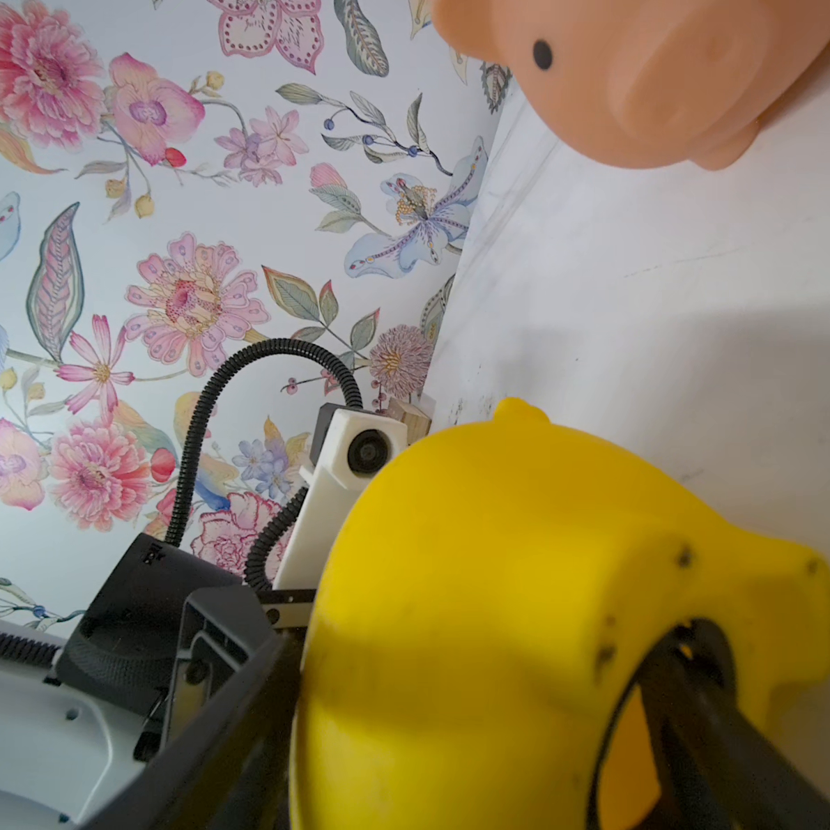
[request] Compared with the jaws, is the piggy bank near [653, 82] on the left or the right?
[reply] Right, as far as I can tell.
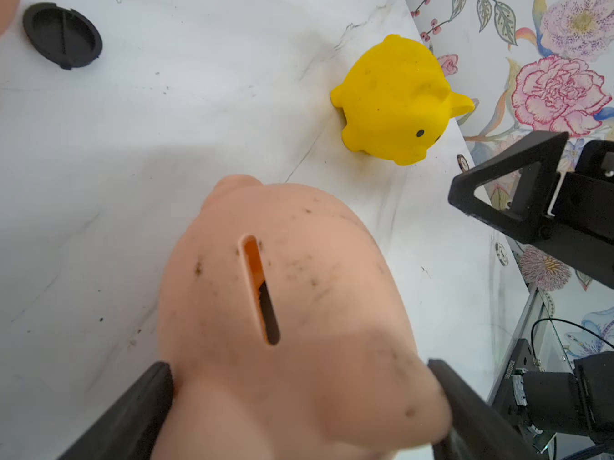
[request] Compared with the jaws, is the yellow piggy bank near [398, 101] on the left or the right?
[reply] Right, as far as I can tell.
